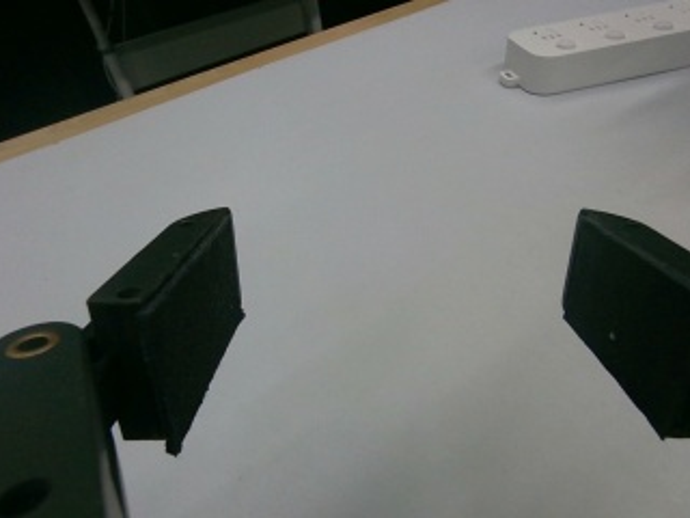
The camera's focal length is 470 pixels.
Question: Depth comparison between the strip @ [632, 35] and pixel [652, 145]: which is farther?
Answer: The strip @ [632, 35].

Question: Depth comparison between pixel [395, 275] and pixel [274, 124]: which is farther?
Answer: Pixel [274, 124].

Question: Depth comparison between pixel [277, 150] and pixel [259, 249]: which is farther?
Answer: Pixel [277, 150].

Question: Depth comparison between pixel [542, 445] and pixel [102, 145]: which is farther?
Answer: Pixel [102, 145].

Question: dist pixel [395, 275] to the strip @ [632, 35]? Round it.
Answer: 29 cm.

